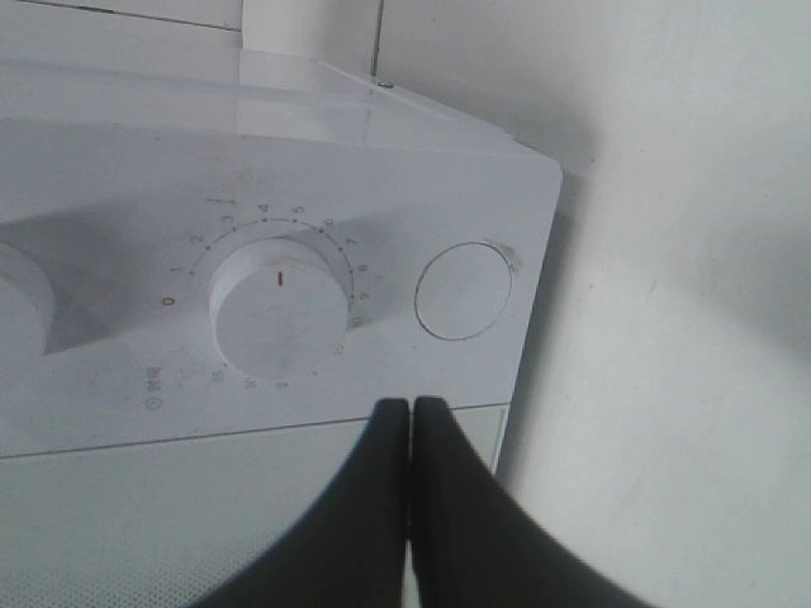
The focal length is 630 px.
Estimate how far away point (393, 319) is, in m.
0.204
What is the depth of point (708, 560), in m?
0.174
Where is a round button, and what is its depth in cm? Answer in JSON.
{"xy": [464, 290], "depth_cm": 20.9}
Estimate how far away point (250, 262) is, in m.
0.168
